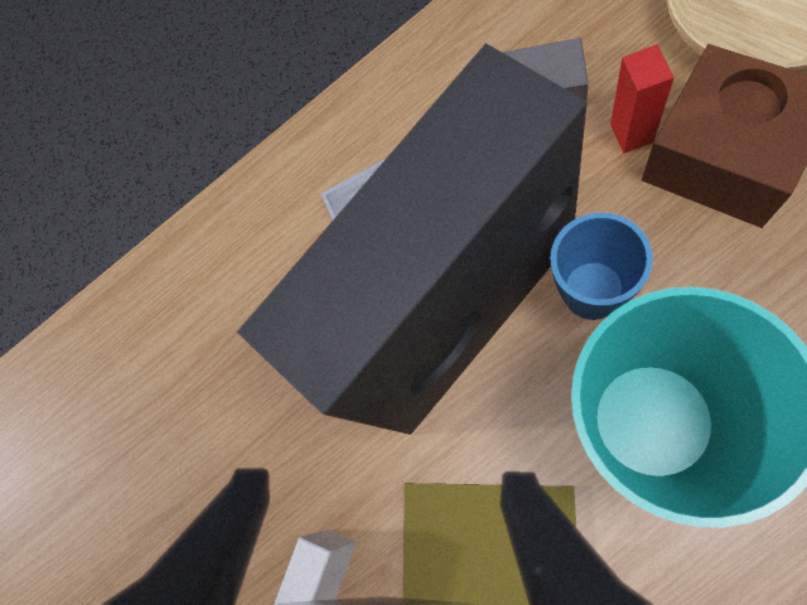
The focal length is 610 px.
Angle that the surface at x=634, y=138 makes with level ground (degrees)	90 degrees
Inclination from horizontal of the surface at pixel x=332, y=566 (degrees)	90 degrees
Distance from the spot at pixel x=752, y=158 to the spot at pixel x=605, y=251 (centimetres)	8.0 centimeters
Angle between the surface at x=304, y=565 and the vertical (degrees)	90 degrees
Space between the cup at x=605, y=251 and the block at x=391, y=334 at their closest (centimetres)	0.4 centimeters
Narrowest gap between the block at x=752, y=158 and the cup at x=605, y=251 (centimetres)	5.0 centimeters
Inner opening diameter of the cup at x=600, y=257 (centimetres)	4.0 centimeters
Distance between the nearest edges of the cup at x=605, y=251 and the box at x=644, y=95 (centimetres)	6.3 centimeters
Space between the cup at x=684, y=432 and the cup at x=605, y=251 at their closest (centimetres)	1.4 centimeters
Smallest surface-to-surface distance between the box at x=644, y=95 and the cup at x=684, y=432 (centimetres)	11.4 centimeters
